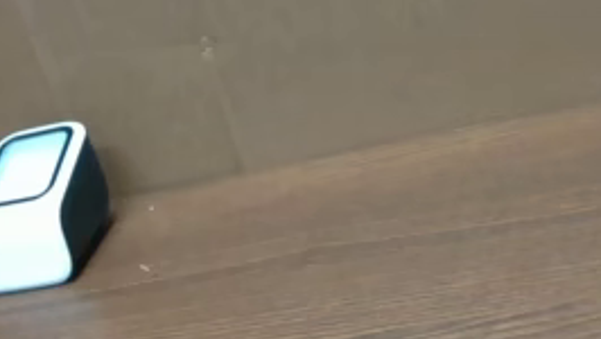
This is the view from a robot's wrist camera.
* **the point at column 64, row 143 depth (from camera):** 59 cm.
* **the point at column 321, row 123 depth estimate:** 63 cm.
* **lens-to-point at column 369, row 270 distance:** 46 cm.
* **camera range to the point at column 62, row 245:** 54 cm.
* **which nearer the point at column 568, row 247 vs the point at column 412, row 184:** The point at column 568, row 247.
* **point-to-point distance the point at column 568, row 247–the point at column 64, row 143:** 39 cm.
